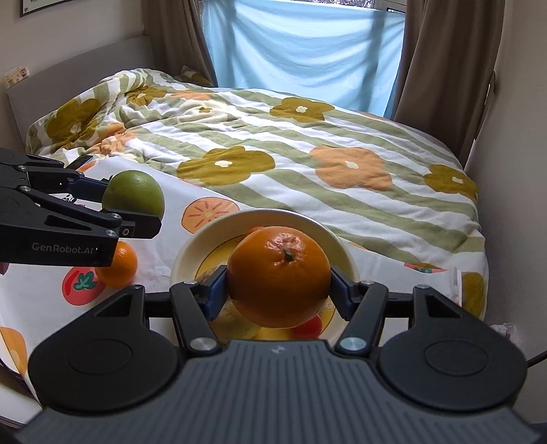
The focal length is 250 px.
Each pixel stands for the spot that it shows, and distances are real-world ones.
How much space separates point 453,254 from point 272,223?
1.671ft

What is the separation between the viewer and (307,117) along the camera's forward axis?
1061 mm

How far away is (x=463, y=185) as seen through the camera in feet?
2.396

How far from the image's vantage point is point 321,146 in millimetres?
885

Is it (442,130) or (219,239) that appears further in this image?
(442,130)

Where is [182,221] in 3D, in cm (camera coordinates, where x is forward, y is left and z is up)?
(35.2, 13.6, -1.6)

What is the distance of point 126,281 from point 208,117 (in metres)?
0.934

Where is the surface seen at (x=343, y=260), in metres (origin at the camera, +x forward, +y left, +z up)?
(0.279, -0.076, -0.058)

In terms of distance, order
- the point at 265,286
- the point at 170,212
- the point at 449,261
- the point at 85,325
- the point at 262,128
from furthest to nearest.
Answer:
the point at 262,128, the point at 449,261, the point at 170,212, the point at 265,286, the point at 85,325

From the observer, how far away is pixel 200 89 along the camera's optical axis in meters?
1.320

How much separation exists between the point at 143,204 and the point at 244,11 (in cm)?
165.2

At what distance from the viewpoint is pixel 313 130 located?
980 mm

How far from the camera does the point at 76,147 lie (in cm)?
83.3

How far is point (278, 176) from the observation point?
0.726 m

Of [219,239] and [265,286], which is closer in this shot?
[265,286]

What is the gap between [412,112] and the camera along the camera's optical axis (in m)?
1.147

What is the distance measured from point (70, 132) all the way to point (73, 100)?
5.63 inches

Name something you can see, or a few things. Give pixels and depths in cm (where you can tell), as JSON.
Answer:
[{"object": "fruit-print cloth", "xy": [41, 307]}, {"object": "green fruit", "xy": [134, 195], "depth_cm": 16.4}, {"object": "mandarin", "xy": [120, 265], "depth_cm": 24.3}, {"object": "bowl", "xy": [191, 249], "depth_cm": 28.0}]
